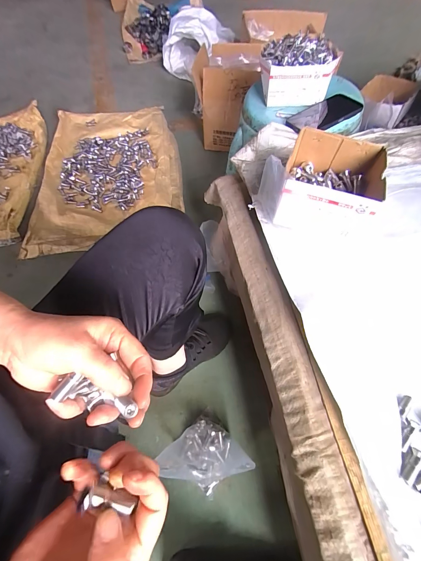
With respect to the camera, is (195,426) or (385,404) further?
(195,426)

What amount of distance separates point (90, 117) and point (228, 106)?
0.704m

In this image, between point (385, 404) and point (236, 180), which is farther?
point (236, 180)

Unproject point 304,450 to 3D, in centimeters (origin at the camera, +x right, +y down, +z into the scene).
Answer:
(11.2, 20.2, 32.4)

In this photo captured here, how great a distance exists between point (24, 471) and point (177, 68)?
174.0cm

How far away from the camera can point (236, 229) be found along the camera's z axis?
48.5 cm

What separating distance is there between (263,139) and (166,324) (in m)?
0.411

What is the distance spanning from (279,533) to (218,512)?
4.53 inches

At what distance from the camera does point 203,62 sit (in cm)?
95.5

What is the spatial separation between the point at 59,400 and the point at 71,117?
1.437 metres

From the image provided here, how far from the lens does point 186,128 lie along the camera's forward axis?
47.53 inches

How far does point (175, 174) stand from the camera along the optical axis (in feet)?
3.299

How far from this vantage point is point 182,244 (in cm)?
33.8

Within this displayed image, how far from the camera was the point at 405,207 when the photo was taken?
41.1cm

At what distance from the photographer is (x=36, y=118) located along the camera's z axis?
1.224 meters

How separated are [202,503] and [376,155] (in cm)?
69.0

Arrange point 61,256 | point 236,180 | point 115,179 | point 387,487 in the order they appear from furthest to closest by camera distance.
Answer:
point 115,179 → point 61,256 → point 236,180 → point 387,487

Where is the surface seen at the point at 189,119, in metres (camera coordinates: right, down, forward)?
(-0.096, -0.731, 1.236)

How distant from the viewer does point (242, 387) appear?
2.088 feet

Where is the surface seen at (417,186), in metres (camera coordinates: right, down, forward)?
(0.326, -0.148, 0.429)

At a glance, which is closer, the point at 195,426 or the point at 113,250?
the point at 113,250

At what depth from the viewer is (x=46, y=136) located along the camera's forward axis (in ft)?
3.933

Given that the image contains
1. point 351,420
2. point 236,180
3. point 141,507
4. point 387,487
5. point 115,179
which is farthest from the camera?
point 115,179
